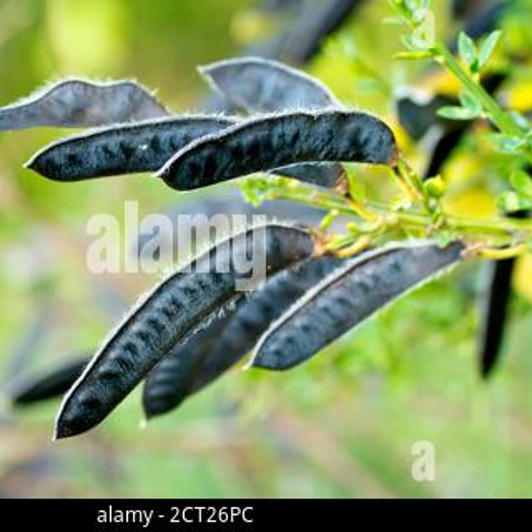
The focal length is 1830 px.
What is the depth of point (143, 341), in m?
0.24
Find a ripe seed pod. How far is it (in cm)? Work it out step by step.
Location: (175, 318)
Edge pixels: (55, 428), (298, 228)
Apparent size = sqrt((298 - 55)**2 + (428 - 228)**2) = 315 px
True size ~ 4.2 cm
Distance = focal length * true size / apparent size = 1830 * 4.2 / 315 = 24.4 cm
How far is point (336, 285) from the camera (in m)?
0.27
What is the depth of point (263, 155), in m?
0.24
